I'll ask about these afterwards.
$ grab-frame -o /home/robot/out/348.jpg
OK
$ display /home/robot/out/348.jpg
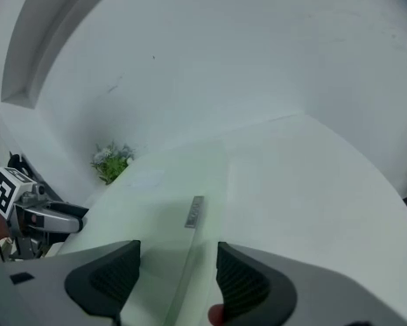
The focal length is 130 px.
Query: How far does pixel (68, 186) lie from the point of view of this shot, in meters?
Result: 0.516 metres
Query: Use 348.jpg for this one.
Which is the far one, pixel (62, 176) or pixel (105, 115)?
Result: Pixel (62, 176)
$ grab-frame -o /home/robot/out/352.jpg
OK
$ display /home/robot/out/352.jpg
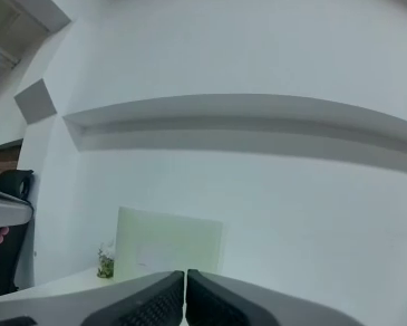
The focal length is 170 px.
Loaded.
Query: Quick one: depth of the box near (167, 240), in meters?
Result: 0.287 metres
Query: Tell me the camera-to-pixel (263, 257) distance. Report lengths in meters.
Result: 0.545 metres
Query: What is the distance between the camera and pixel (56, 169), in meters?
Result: 0.700 metres
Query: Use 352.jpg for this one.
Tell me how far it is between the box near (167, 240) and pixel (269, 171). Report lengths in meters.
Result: 0.484 metres
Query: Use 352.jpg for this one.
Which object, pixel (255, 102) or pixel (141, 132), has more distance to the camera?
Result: Pixel (141, 132)
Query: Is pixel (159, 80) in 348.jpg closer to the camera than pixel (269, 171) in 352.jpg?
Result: Yes
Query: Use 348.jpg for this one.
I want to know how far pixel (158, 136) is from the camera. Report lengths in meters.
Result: 0.439 metres
